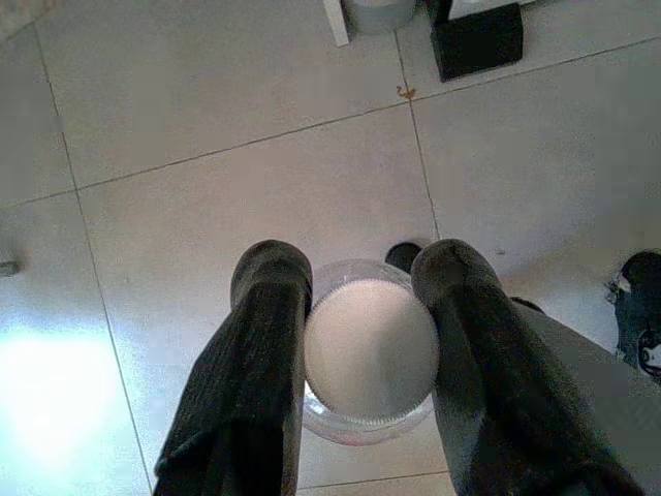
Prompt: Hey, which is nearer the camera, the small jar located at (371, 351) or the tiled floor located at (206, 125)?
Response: The small jar is nearer.

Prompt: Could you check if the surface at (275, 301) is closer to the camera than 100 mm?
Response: yes

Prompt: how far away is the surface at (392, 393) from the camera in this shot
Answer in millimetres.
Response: 78 mm or so.

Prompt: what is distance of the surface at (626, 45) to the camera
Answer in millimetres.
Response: It's about 562 mm away.

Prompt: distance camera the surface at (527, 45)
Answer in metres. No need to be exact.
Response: It's 0.58 m away.

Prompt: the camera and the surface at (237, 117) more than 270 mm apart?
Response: yes

